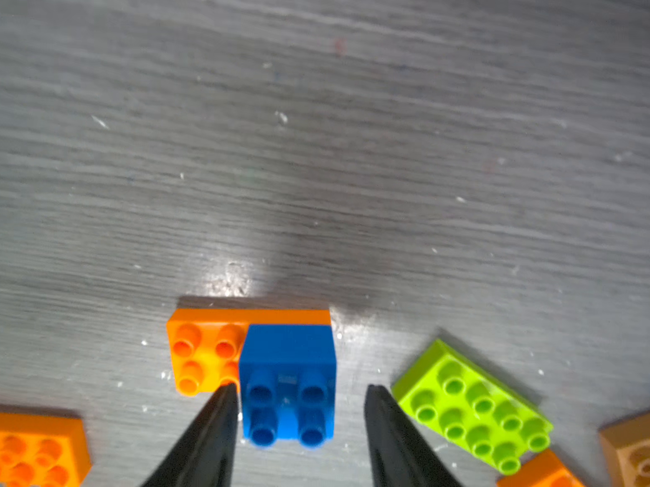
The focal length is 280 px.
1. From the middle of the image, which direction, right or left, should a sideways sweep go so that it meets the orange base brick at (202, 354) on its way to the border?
left
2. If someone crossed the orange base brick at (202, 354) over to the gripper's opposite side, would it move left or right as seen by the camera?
right
